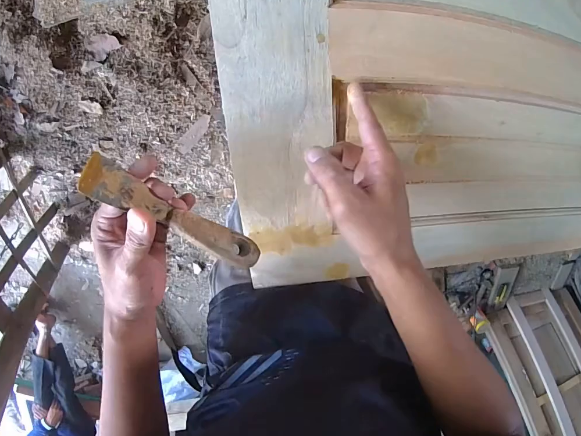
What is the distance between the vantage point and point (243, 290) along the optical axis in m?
0.46

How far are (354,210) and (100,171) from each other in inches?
7.80

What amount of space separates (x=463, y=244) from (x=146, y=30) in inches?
30.24

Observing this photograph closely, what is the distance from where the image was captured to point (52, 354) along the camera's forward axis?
144.6 cm

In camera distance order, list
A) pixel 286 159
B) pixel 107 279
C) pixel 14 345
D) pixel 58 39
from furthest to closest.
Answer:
pixel 14 345
pixel 58 39
pixel 286 159
pixel 107 279

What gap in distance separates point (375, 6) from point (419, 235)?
28.5cm

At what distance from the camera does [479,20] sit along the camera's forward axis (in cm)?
29.3

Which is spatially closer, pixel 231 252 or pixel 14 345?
pixel 231 252

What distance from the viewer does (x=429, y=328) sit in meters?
0.29

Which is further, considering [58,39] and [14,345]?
[14,345]

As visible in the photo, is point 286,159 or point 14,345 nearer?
point 286,159

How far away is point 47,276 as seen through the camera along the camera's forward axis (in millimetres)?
1011

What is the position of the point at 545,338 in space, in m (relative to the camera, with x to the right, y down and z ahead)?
(1.624, 0.695, 1.740)

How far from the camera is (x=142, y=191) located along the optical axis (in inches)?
10.30

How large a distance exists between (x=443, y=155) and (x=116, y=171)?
1.108 feet

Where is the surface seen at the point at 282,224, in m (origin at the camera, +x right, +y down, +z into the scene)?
(-0.009, 0.008, 0.412)

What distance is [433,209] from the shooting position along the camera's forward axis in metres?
0.42

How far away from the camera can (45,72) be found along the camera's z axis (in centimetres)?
68.0

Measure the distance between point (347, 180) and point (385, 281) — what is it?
93 millimetres

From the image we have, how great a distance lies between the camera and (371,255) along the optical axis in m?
0.29

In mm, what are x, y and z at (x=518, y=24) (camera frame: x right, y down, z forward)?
(247, -225, 293)

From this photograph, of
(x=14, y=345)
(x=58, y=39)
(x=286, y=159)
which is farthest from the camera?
(x=14, y=345)

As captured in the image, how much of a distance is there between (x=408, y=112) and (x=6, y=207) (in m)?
1.07
